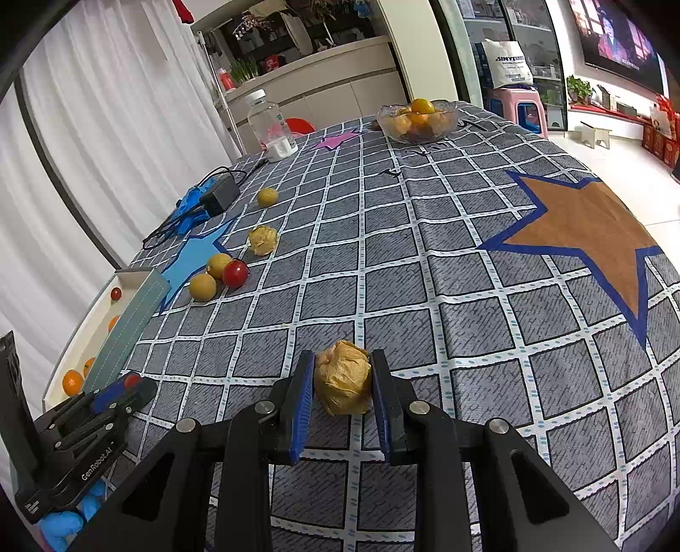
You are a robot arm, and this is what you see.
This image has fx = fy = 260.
What distance is the spot at x=363, y=209 from the camera at? Round it. Reply in plain English.
It's 23 centimetres away.
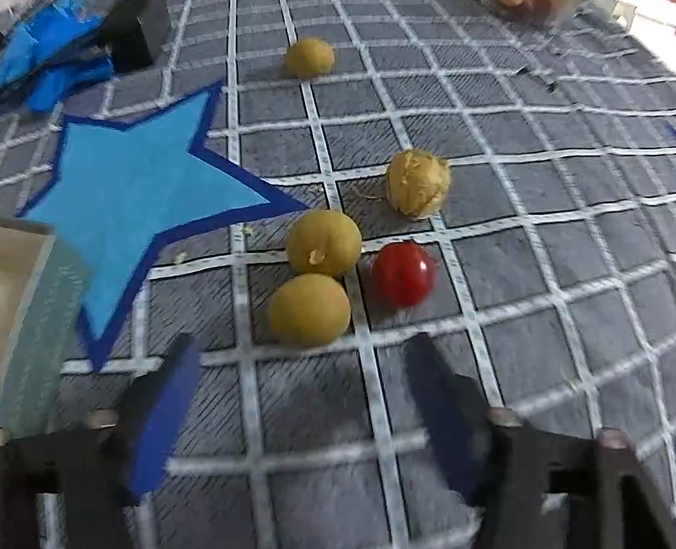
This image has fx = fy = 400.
What distance is the spot at x=398, y=249 from the camera at? Round it. Reply in plain English.
It's 14 centimetres away.
